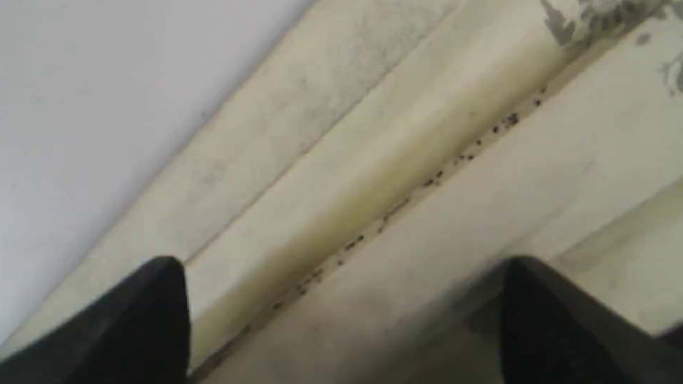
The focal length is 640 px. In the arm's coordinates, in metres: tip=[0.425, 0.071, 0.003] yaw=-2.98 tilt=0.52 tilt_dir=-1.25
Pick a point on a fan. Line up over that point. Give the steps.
Fan: pixel (421, 141)
Going straight down, the gripper lands at: (343, 304)
Offset right in the picture ≈ 0.016 m
Offset up in the picture ≈ 0.033 m
Picture right, in the arm's axes = (cos(yaw), sin(yaw)) = (cos(-2.98), sin(-2.98)) = (-0.987, -0.161)
Picture up, in the arm's axes = (-sin(yaw), cos(yaw)) = (0.161, -0.987)
Move = offset right × picture right + offset up × picture up = 0.016 × (-0.987, -0.161) + 0.033 × (0.161, -0.987) = (-0.010, -0.035) m
New position = tip + move = (0.425, 0.071) + (-0.010, -0.035) = (0.415, 0.036) m
Length of the move = √((-0.010)² + (-0.035)²) = 0.036 m
Lined up before moving (within 0.02 m)? 0.036 ≥ 0.02, so no
